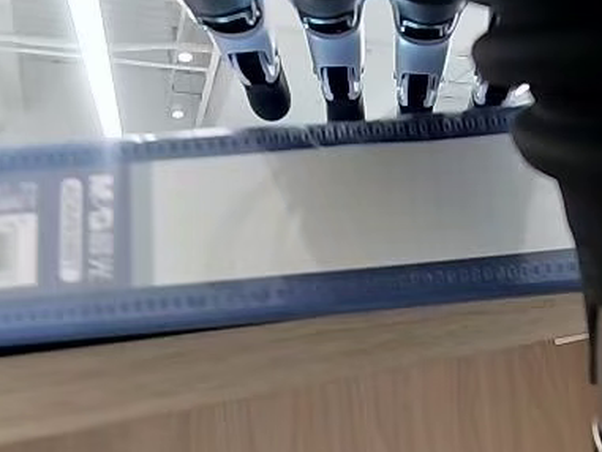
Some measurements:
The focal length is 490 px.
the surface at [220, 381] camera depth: 110 mm
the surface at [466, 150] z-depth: 99 mm
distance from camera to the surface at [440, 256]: 95 mm
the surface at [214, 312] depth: 96 mm
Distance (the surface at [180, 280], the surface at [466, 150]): 62 mm
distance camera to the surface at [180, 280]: 97 mm
